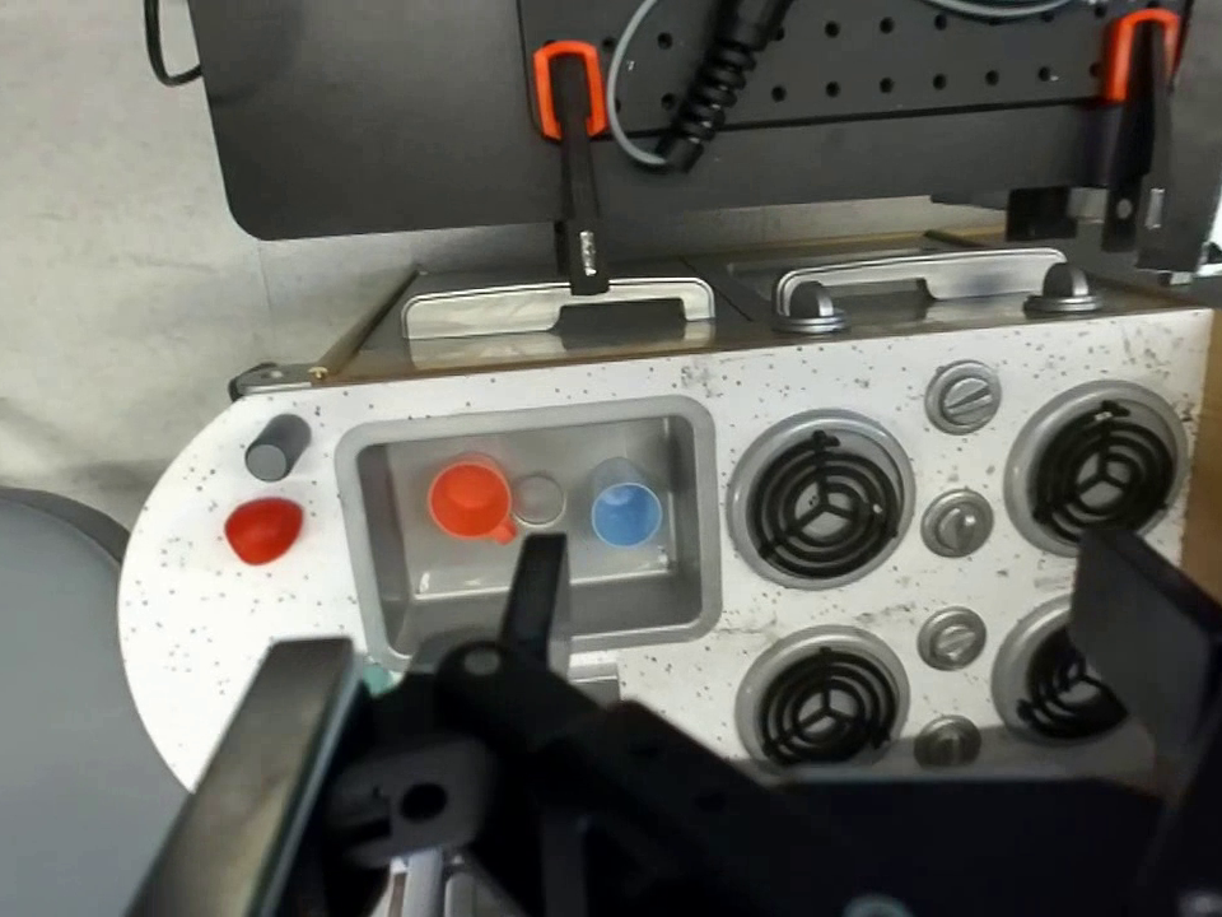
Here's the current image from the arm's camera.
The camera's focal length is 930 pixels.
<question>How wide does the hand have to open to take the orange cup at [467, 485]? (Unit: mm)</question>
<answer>57 mm.</answer>
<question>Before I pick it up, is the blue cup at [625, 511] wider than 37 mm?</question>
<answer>Yes.</answer>
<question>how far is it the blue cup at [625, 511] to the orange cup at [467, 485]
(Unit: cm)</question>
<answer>11.4 cm.</answer>
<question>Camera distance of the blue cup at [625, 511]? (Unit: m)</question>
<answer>0.681 m.</answer>
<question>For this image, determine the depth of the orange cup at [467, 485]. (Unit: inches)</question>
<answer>26.0 in.</answer>
